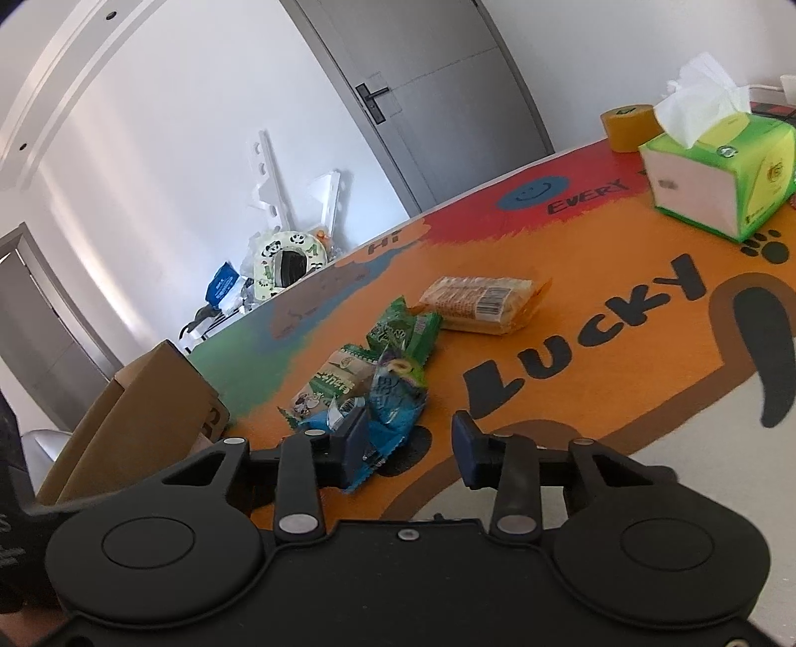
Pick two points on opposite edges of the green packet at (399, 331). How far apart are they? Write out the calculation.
Real span ≈ 4.3 cm
Edges: (377, 320), (433, 348)
Span in pixels = √((433 - 377)² + (348 - 320)²) = 63 px
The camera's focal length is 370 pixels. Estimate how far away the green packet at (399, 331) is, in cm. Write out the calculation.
Distance from the camera = focal length · real span / span in pixels = 370 · 4.3 / 63 = 25.3 cm
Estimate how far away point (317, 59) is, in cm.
143.7
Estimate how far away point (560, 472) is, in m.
0.087
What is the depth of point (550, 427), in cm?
16.3
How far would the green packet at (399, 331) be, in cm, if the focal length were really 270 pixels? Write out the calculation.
Distance from the camera = focal length · real span / span in pixels = 270 · 4.3 / 63 = 18.4 cm
